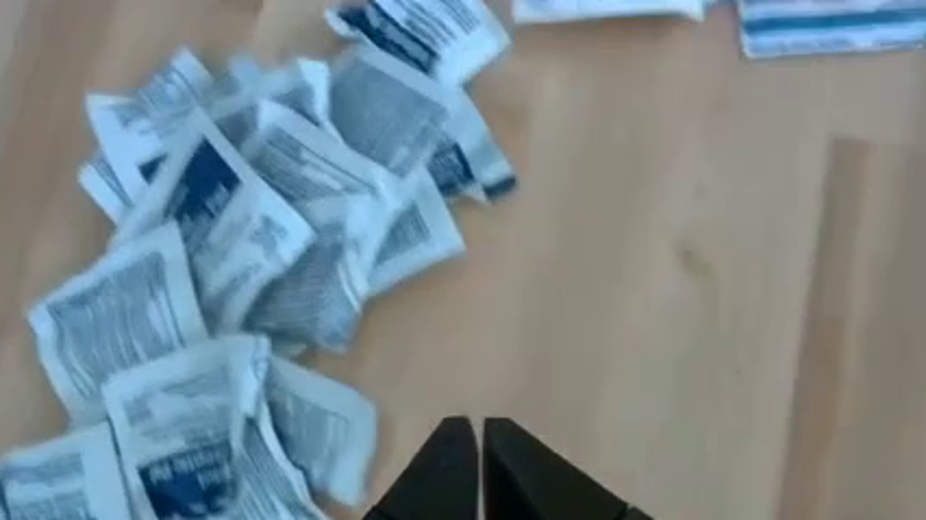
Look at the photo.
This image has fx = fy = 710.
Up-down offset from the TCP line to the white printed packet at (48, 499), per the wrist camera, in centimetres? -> down by 4.7 cm
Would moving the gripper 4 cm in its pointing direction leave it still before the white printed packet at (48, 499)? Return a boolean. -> true
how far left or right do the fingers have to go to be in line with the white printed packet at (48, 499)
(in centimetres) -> left by 10.8 cm
